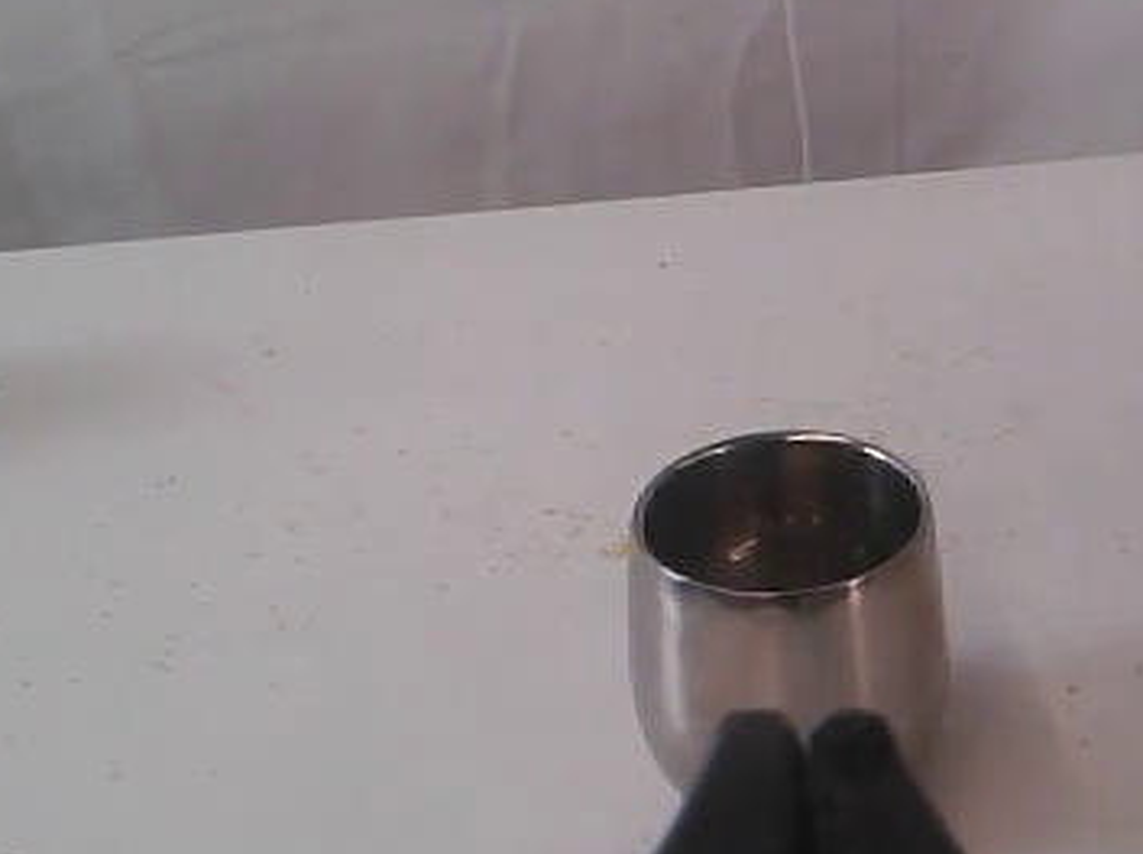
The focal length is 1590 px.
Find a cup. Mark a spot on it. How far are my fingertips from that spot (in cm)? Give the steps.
Where the fingertips would meet: at (804, 828), depth ≈ 12.0 cm
Cup: at (781, 548), depth ≈ 38.6 cm
Forward = object depth - fingertip depth = 38.6 - 12.0 = 26.6 cm
Right of the fingertips ≈ -0.2 cm
Down from the fingertips ≈ 0.3 cm
Total distance = √(forward² + right² + down²) = √(26.6² + (-0.2)² + 0.3²) = 26.6 cm
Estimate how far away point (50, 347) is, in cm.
64.1
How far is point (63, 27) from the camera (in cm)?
74.4
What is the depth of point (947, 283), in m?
0.622
